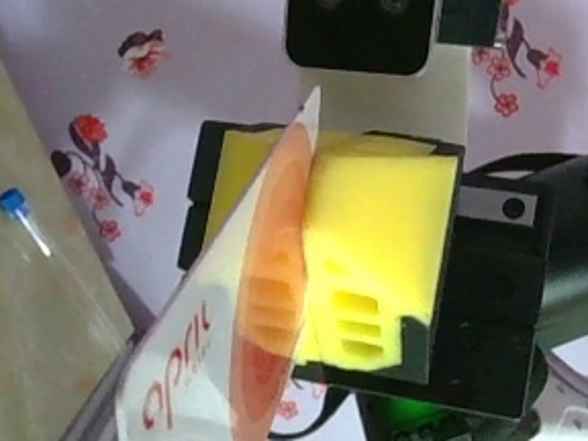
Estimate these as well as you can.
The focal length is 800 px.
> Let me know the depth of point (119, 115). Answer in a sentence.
The camera is 71.9 cm from point (119, 115).
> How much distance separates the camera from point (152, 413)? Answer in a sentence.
Point (152, 413) sits about 8.4 cm away.
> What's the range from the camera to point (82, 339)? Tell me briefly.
Close to 59.2 cm.
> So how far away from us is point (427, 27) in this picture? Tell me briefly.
Depth: 22.2 cm.
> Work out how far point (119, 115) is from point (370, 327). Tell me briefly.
About 58.7 cm apart.
